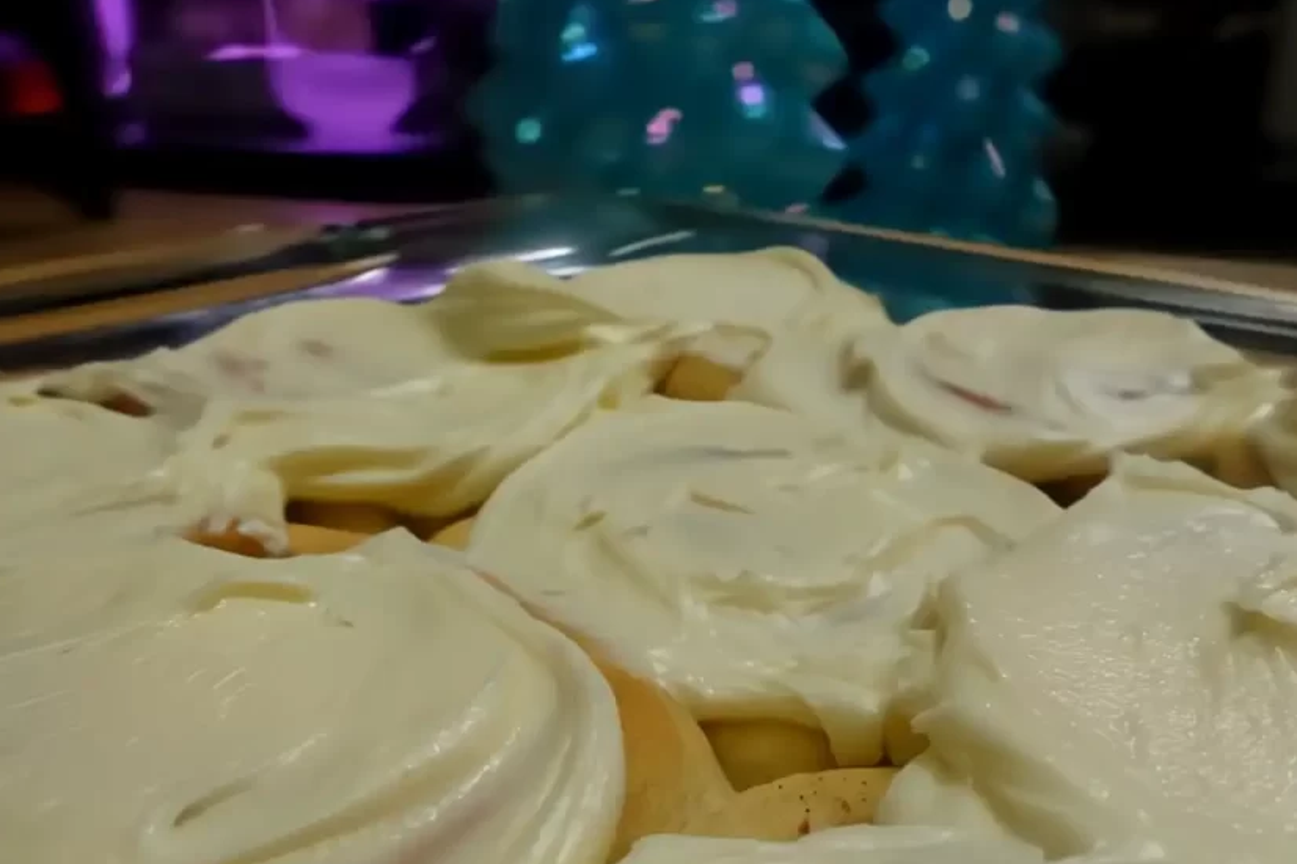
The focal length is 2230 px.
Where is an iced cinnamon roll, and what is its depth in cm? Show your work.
Location: (749, 560)
Edge pixels: (474, 525), (1049, 520)
Span in pixels = sqrt((1049 - 474)^2 + (525 - 520)^2) = 575 px
True span ≈ 7.5 cm
Depth = focal length * true span / span in pixels = 2230 * 7.5 / 575 = 29.1 cm
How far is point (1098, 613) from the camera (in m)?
0.27
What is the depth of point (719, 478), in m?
0.31
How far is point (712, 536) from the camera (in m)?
0.29
